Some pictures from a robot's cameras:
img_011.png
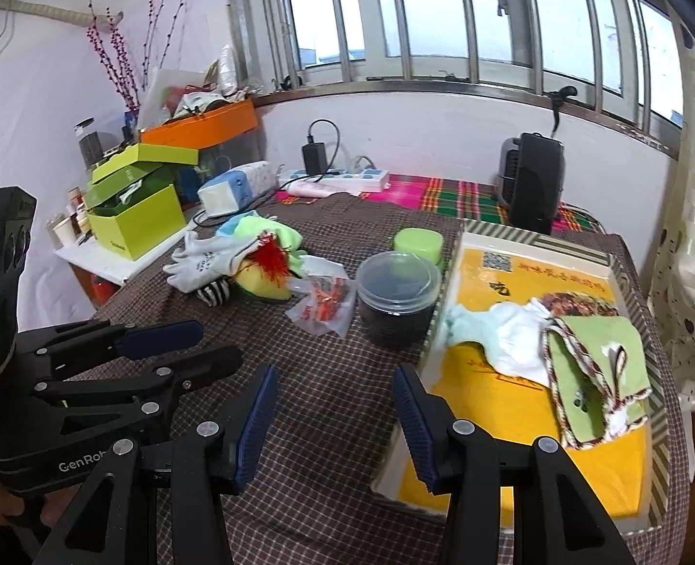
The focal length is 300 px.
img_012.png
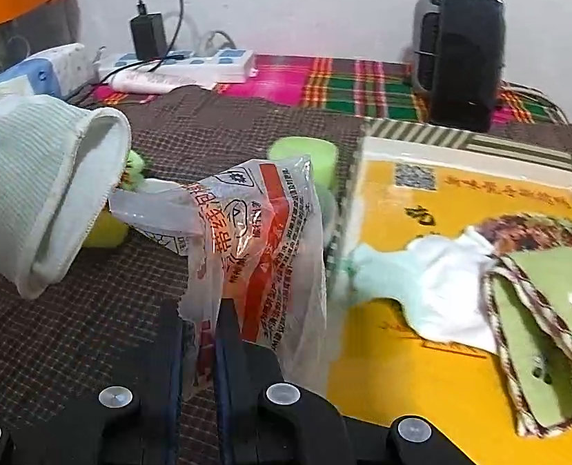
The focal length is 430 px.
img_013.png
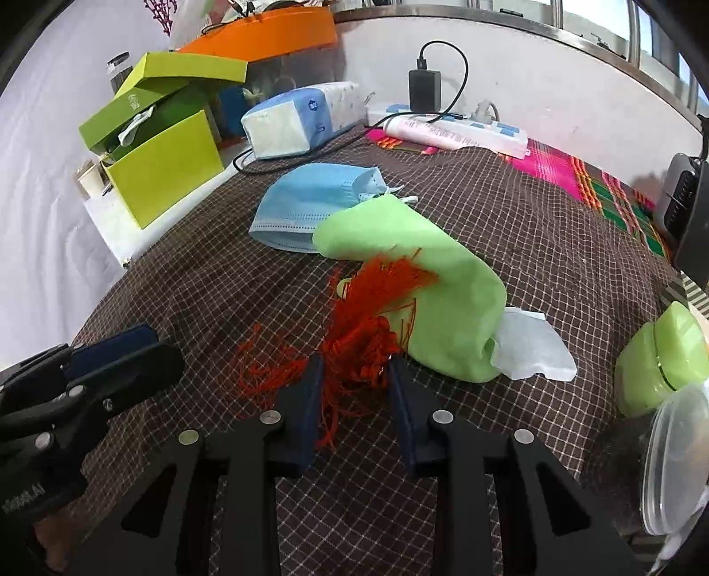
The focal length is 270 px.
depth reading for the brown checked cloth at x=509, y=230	175 millimetres.
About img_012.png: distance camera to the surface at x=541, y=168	345 millimetres.
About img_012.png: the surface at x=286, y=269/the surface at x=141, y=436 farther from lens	The surface at x=286, y=269.
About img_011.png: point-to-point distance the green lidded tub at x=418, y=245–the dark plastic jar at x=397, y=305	81 millimetres.
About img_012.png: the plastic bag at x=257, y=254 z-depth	117 millimetres.
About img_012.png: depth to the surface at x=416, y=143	369 millimetres.
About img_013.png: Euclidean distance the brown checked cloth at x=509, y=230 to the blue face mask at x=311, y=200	145 millimetres.
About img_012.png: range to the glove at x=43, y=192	127 millimetres.
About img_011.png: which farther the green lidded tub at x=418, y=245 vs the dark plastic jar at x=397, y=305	The green lidded tub.
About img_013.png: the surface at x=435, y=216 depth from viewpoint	190 millimetres.
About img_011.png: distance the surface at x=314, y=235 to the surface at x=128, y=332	311 millimetres.
